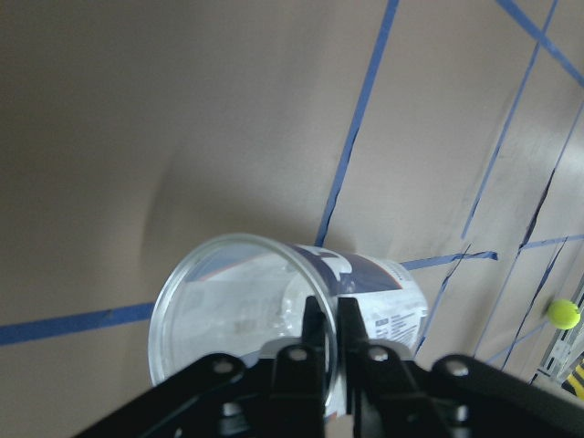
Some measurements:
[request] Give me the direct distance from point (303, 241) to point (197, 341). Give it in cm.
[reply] 11.3cm
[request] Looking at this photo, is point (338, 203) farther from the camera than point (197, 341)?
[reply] yes
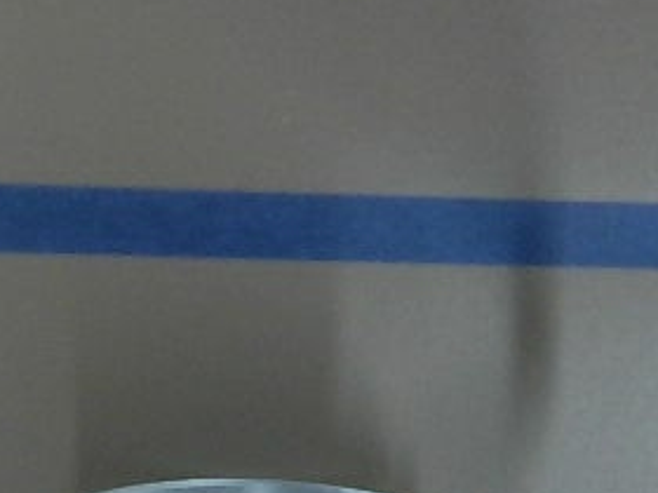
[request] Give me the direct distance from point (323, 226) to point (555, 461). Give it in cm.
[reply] 5.4cm
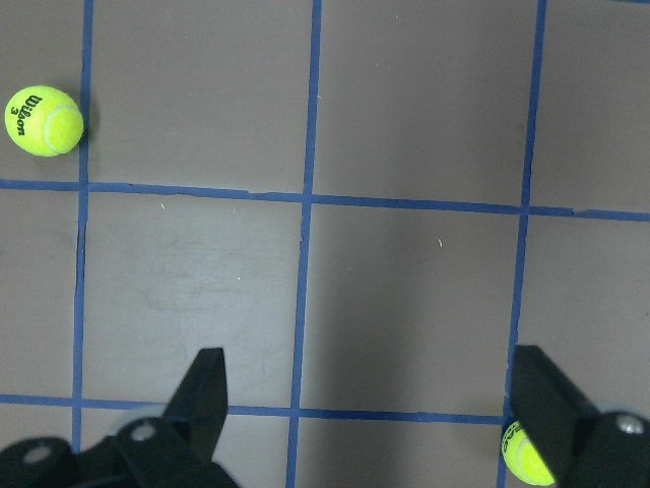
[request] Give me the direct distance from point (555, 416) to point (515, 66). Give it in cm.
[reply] 48.1cm
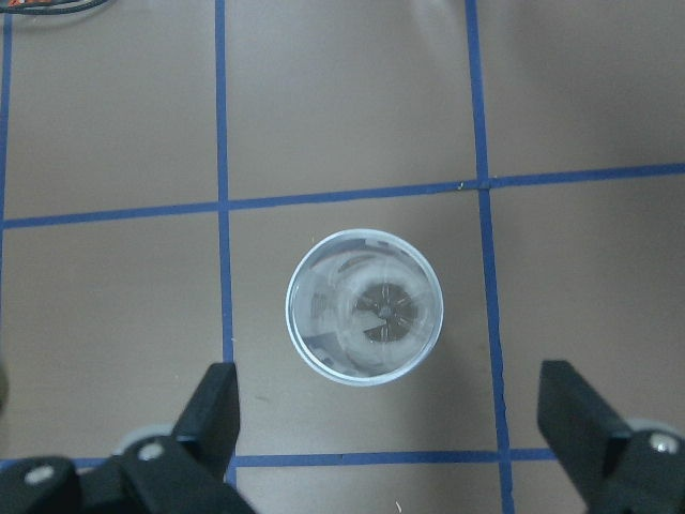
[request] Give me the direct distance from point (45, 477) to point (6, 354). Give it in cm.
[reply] 49.3cm
